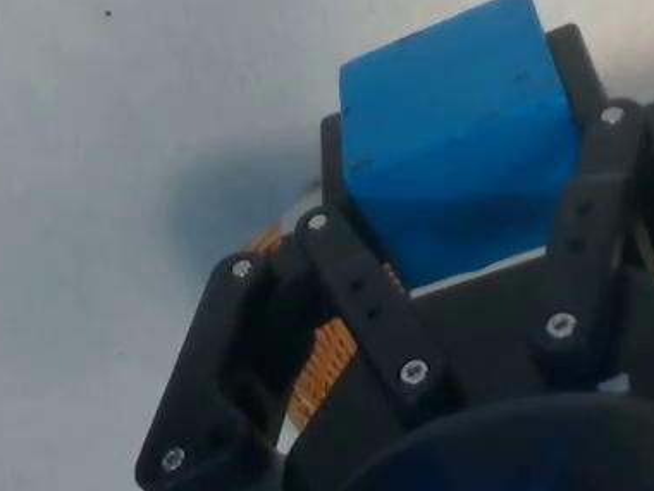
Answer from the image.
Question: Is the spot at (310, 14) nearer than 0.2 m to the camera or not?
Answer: nope

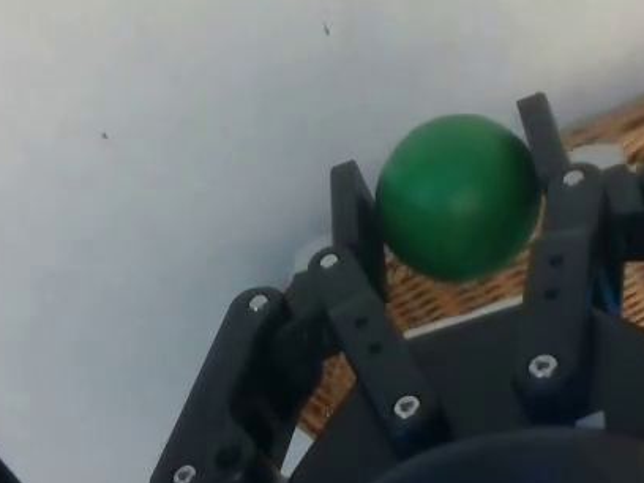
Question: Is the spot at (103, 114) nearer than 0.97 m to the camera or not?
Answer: yep

